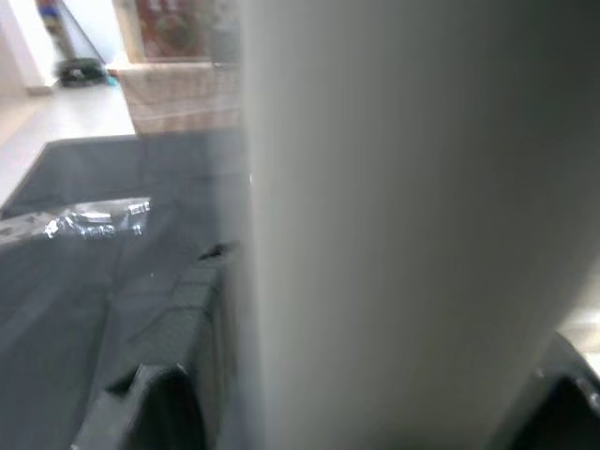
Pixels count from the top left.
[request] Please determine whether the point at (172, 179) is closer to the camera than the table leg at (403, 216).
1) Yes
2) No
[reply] 2)
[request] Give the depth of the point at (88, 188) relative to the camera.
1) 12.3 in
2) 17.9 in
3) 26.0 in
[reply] 2)
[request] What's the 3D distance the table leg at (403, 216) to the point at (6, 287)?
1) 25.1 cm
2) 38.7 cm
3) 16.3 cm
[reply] 2)
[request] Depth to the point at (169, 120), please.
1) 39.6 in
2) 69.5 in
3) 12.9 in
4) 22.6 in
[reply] 1)
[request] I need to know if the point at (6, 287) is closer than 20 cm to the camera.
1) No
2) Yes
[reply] 1)
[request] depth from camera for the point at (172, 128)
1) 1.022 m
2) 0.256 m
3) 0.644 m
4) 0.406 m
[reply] 1)
